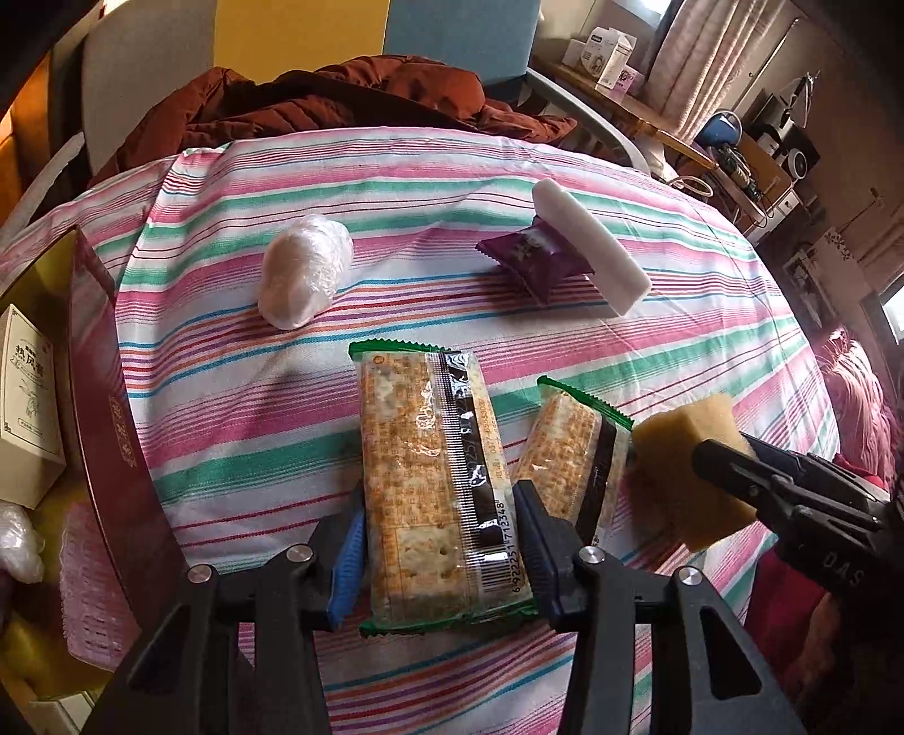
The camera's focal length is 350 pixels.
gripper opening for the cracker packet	1.8 inches
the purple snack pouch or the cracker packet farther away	the purple snack pouch
